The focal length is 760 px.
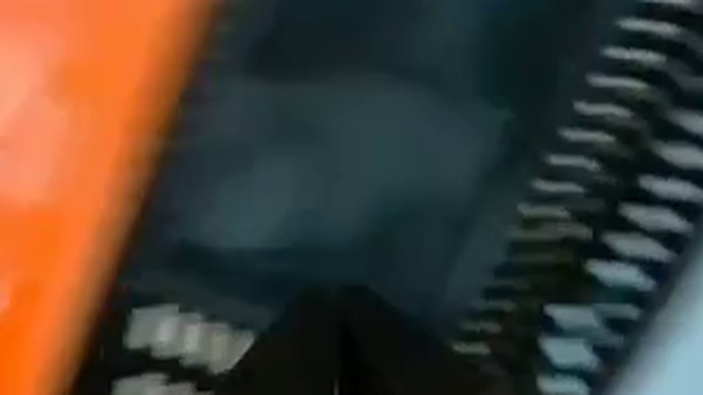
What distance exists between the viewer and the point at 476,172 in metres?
0.200

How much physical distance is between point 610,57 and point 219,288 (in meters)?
0.114

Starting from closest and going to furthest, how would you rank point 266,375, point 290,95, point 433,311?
point 266,375 → point 290,95 → point 433,311

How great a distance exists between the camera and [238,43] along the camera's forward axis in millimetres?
177

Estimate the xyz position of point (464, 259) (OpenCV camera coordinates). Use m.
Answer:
(0.029, 0.017, 0.209)

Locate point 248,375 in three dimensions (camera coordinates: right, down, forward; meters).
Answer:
(-0.011, 0.018, 0.076)

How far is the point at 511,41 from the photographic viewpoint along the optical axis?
0.618ft

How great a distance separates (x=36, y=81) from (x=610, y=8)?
138mm

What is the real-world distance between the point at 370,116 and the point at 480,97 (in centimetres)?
2.8

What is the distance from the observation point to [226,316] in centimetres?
20.4

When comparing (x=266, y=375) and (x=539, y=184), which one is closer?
(x=266, y=375)

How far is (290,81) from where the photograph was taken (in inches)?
7.20

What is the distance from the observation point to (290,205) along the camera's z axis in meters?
0.195

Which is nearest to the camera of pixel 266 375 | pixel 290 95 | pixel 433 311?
pixel 266 375

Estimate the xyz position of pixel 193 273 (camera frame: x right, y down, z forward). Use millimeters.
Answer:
(-42, 20, 198)

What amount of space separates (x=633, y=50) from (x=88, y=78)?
132mm

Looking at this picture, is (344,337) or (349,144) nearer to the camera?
(344,337)

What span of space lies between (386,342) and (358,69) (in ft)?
0.358

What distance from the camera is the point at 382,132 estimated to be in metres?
0.192

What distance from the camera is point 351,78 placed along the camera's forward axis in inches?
7.29

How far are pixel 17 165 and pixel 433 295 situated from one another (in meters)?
0.114

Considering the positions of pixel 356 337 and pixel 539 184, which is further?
pixel 539 184

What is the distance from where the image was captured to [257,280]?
201mm
